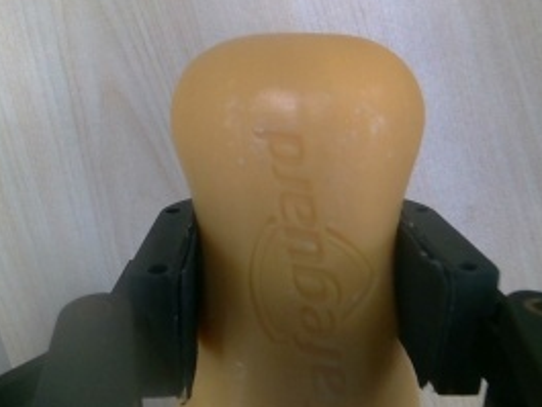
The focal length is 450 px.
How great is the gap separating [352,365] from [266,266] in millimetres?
23

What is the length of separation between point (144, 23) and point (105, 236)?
0.076 metres

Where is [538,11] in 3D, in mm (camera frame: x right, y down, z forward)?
(82, -59, 139)

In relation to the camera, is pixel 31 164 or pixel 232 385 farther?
pixel 31 164

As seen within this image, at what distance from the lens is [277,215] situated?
0.229 ft

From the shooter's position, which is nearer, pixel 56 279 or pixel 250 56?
pixel 250 56

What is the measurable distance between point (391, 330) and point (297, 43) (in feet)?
0.173

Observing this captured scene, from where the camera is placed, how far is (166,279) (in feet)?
0.220

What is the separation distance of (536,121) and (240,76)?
0.117 meters

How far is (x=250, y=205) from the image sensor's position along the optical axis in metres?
0.070

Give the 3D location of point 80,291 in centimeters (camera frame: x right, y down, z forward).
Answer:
(-7.1, 3.3, 16.3)

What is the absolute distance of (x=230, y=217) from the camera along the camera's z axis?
72 millimetres

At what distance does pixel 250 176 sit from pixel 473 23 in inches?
4.38

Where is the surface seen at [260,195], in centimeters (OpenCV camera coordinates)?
(-0.2, -0.1, 6.9)

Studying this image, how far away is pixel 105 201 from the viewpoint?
15.8cm

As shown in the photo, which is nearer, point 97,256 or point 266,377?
point 266,377

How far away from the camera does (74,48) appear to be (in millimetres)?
151

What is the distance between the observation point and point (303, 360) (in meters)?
0.075

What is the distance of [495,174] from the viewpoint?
0.480 feet

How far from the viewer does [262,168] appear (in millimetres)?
68

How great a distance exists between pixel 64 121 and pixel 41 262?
5.3cm
